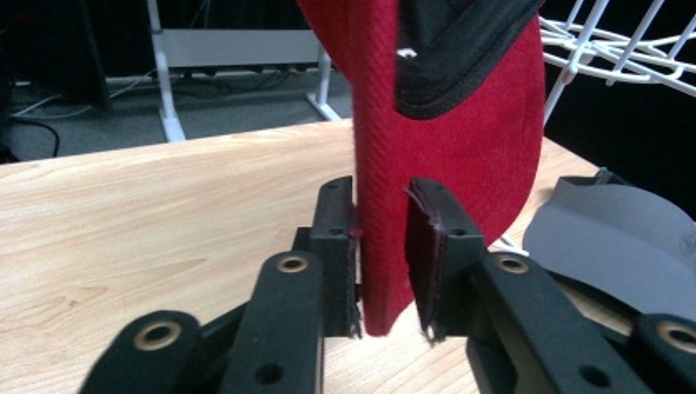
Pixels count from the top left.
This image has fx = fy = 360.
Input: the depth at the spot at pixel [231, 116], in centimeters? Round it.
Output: About 172 cm
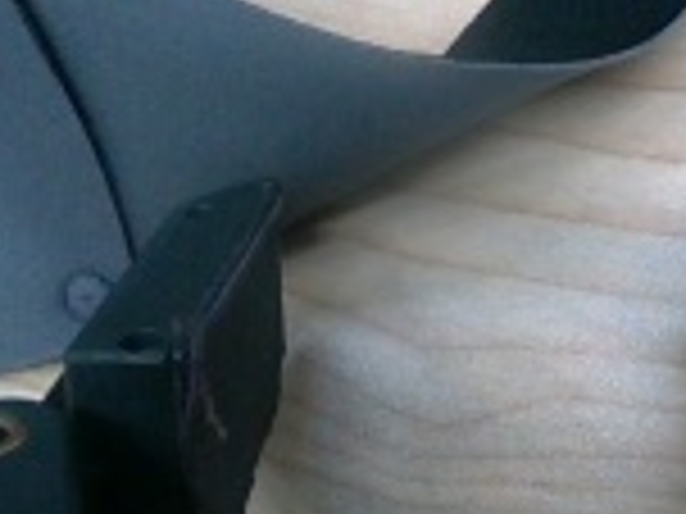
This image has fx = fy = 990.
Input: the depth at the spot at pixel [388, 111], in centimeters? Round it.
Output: About 10 cm
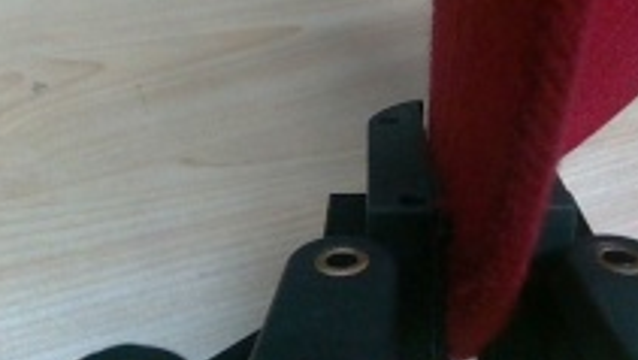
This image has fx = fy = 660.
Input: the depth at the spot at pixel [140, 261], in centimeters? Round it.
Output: About 19 cm
